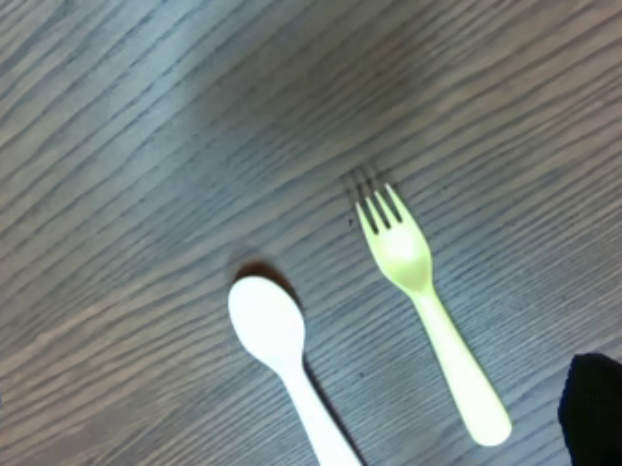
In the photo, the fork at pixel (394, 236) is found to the right of the gripper.
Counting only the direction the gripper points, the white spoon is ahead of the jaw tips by 6 inches.
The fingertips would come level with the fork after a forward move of 7 inches.
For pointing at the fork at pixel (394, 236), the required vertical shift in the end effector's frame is down.
